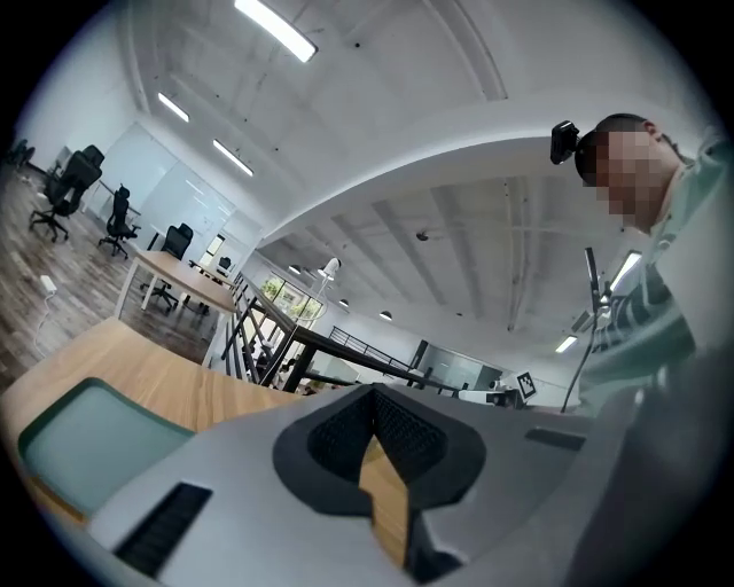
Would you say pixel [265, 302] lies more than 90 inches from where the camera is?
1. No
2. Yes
1
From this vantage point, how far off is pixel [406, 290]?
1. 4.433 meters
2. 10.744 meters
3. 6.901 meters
3
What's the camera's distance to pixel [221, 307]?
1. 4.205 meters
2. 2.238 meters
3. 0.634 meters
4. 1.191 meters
4
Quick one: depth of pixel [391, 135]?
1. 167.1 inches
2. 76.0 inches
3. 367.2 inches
2
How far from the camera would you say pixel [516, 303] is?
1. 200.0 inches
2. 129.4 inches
2
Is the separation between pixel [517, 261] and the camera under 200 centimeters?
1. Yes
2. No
2
